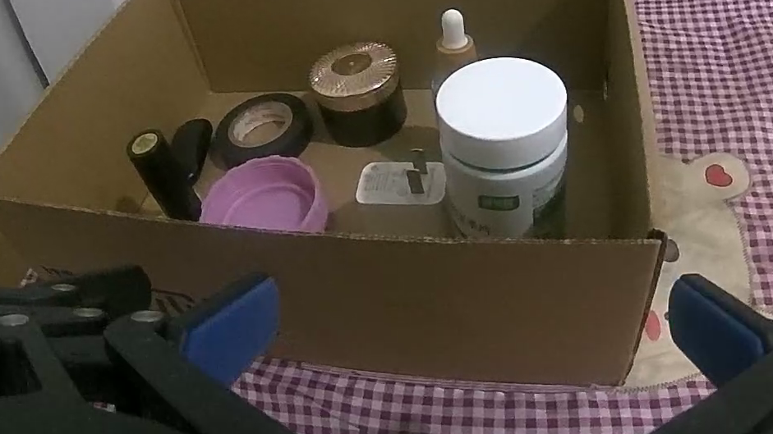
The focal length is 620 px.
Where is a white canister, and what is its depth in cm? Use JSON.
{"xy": [502, 113], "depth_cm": 22.0}
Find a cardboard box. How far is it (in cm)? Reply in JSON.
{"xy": [383, 291], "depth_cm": 20.8}
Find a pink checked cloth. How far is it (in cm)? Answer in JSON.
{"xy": [766, 69], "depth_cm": 42.0}
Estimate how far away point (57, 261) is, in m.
0.250
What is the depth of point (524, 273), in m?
0.188
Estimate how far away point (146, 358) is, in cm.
7.1
